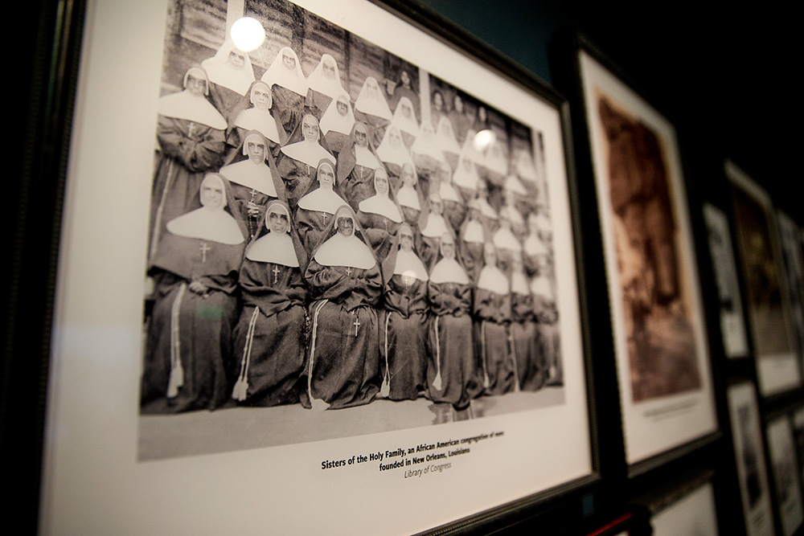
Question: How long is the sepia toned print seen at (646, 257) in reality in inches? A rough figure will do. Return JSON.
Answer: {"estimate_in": 14}

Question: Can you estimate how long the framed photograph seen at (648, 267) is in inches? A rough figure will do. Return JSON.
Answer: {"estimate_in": 19}

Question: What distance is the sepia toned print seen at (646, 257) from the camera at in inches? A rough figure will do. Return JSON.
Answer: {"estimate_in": 23}

